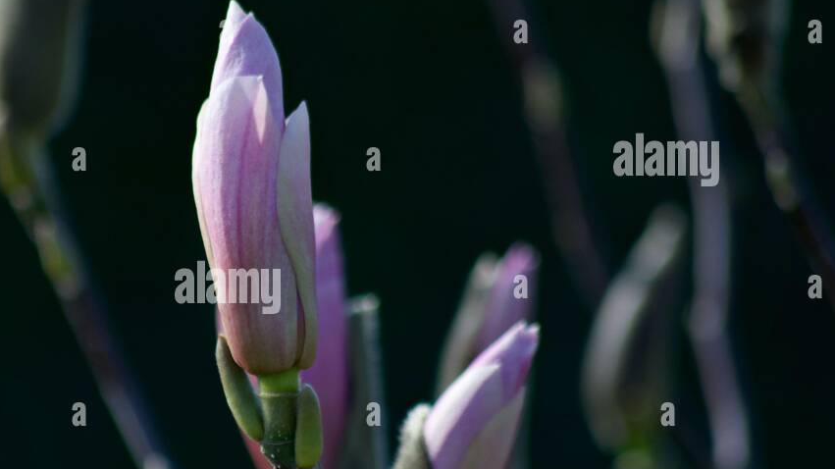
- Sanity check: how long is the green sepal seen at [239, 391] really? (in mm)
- 16 millimetres
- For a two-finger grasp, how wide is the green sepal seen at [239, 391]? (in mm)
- 5 millimetres
